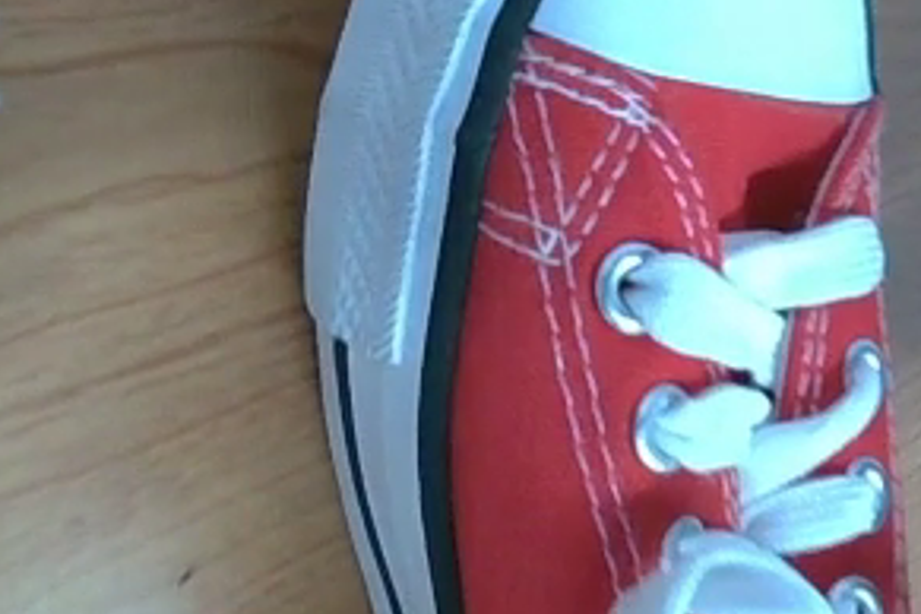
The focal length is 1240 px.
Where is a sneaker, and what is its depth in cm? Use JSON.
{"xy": [599, 261], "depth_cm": 13.4}
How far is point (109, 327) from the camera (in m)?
0.139
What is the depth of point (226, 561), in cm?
15.0
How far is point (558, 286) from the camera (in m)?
0.133
